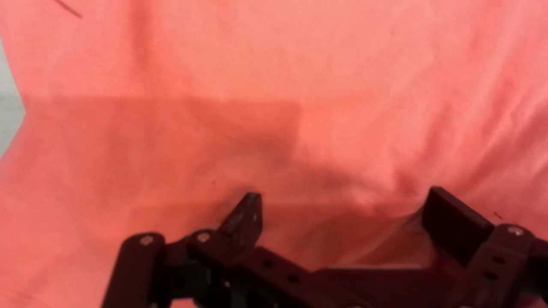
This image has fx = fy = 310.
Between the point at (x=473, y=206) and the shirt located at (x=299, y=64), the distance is 4.3 inches.
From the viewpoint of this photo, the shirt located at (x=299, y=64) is 5.6 inches away.
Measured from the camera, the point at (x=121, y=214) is 5.9 inches away.
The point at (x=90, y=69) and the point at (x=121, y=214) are 2.6 inches apart.
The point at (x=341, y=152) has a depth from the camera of 5.8 inches.
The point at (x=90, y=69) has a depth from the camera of 5.4 inches.
